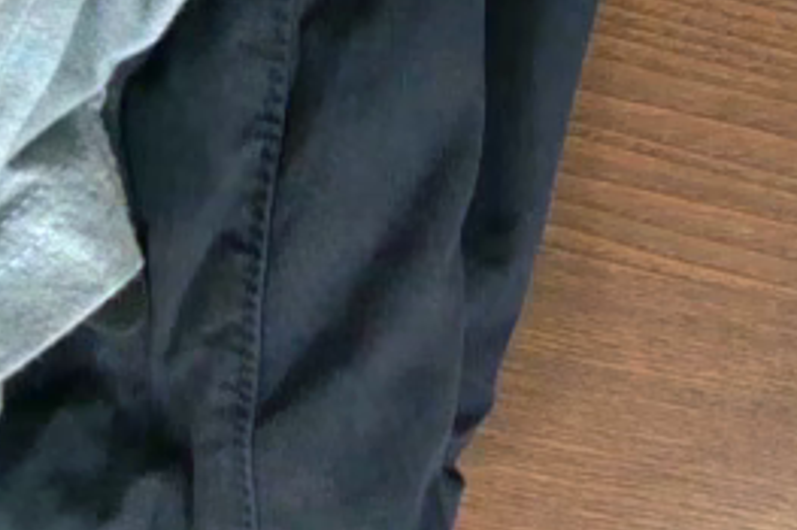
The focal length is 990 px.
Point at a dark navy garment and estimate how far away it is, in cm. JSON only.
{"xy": [225, 446], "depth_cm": 18.3}
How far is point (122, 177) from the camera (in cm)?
17.5
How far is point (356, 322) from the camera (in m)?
0.179
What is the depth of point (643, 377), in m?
0.227
